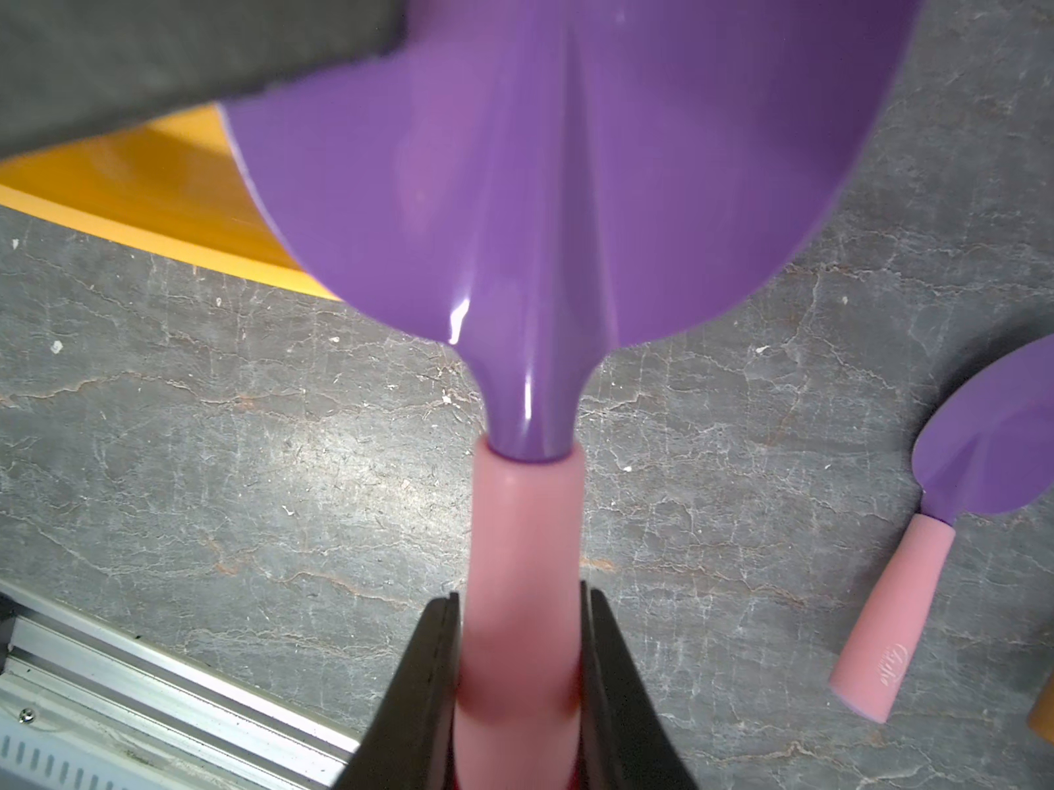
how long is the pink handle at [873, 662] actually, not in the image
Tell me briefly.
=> Around 10.2 cm long.
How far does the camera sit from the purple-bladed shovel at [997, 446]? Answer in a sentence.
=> It's about 23.3 cm away.
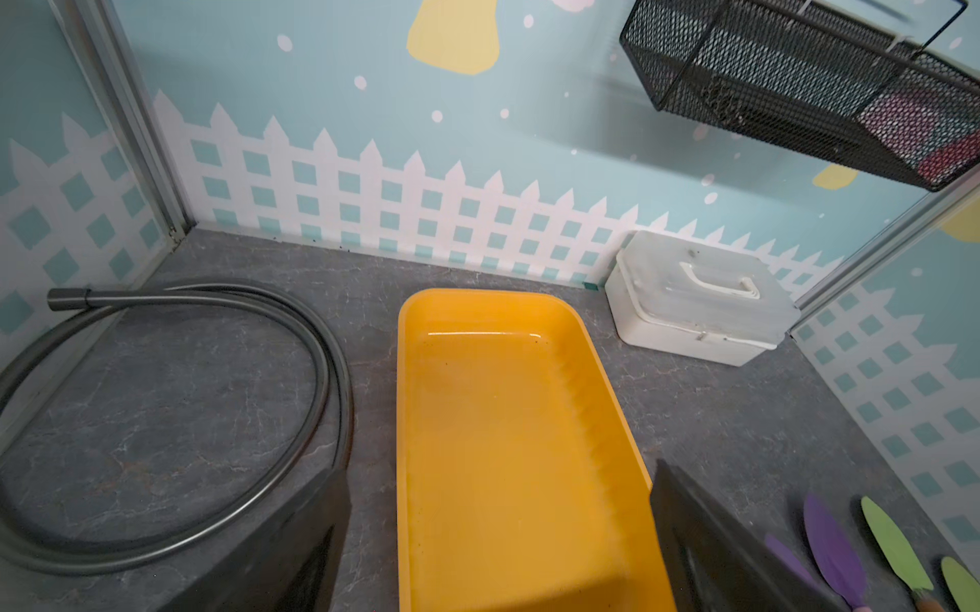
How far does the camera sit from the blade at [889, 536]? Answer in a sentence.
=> It's about 46.7 cm away.
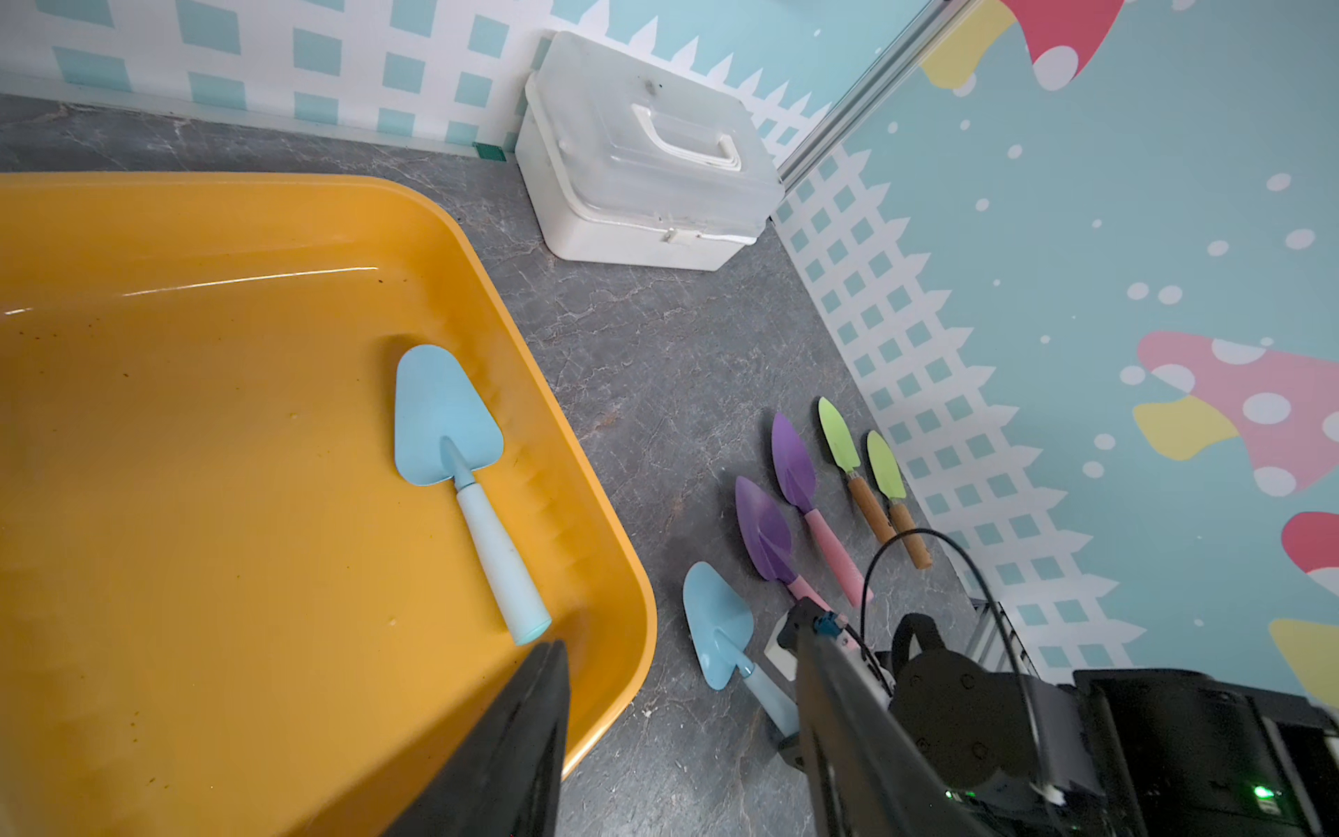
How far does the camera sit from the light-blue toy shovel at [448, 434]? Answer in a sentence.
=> It's about 33.5 cm away.
